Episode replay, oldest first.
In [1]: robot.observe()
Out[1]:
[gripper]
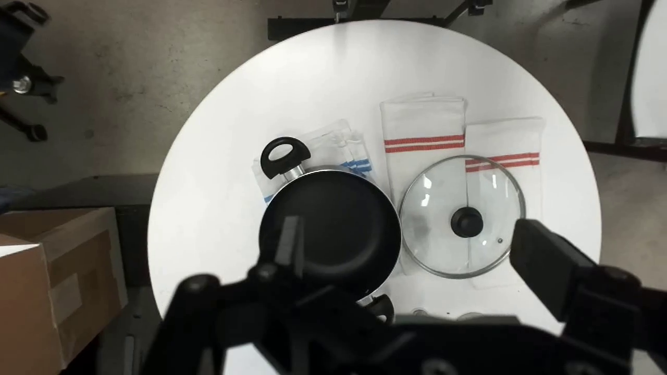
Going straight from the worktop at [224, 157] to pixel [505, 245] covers 58.0 cm.
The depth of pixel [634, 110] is 101.0 cm.
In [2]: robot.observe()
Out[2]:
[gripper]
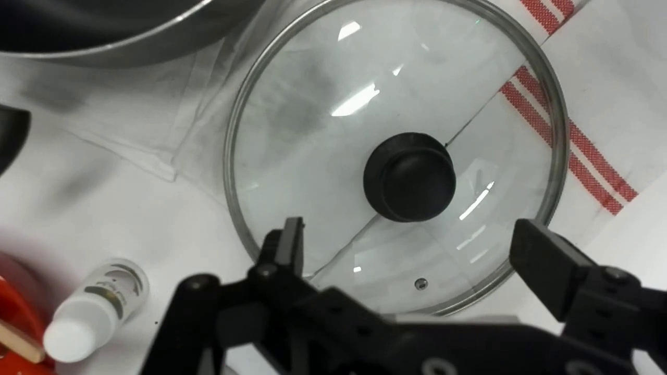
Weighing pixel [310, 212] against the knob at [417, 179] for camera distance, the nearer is the knob at [417, 179].
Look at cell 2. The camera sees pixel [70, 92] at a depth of 26.4 cm.
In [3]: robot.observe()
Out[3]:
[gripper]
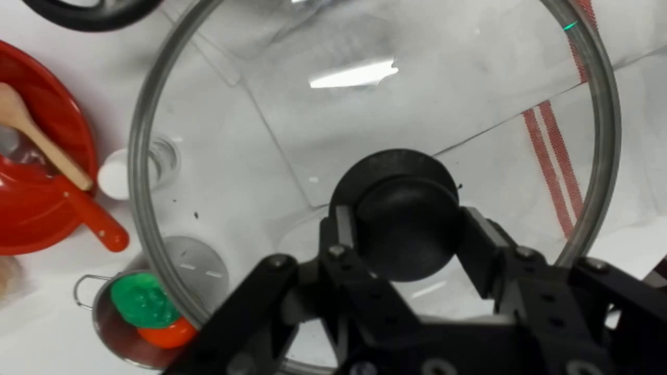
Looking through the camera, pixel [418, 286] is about 37.6 cm away.
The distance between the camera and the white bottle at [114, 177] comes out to 27.2 cm.
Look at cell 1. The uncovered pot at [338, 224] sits 75.3 cm from the camera.
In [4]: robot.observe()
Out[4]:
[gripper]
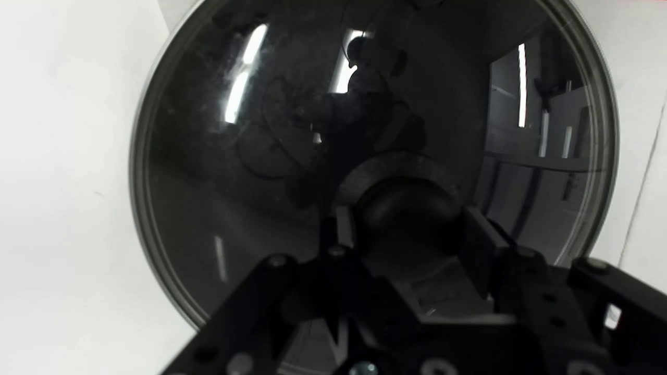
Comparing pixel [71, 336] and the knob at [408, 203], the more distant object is pixel [71, 336].
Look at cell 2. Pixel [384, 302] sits 31.0 cm from the camera.
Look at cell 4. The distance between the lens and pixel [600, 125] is 21.9 cm.
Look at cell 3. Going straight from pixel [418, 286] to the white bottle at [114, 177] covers 28.1 cm.
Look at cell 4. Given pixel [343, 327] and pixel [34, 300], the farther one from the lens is pixel [34, 300].
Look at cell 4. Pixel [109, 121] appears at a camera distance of 29.1 cm.
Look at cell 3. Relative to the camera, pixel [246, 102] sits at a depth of 32.4 cm.
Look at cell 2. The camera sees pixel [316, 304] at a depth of 9.3 cm.
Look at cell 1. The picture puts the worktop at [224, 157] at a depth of 74.2 cm.
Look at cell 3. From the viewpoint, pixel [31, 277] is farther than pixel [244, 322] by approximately 27.5 cm.
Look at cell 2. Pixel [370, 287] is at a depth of 30.5 cm.
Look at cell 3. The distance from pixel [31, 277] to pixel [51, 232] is 8.5 cm.
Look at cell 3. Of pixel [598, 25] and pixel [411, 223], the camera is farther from pixel [598, 25].
